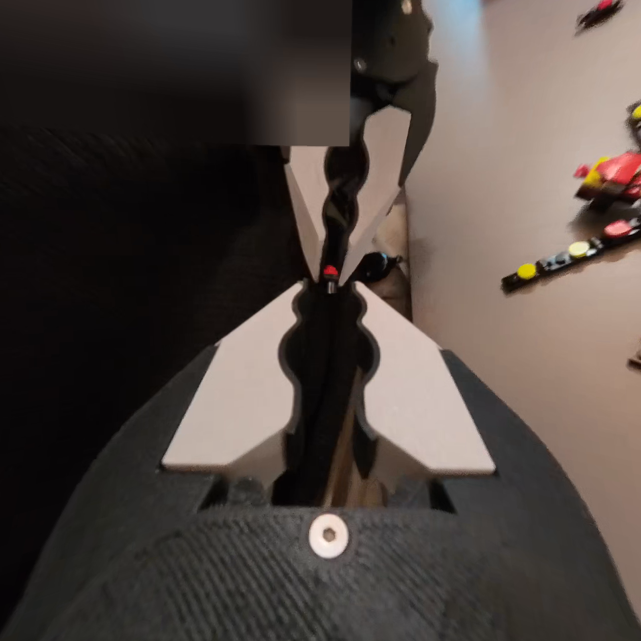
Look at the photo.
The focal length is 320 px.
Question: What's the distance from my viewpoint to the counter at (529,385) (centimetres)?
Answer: 14.7 centimetres.

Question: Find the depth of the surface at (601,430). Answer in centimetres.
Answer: 12.6 centimetres.

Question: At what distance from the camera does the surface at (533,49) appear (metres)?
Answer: 0.257 metres.

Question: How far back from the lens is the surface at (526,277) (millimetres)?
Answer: 164 millimetres.

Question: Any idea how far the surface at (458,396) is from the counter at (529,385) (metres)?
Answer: 0.094 metres.

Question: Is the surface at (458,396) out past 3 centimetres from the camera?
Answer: Yes.

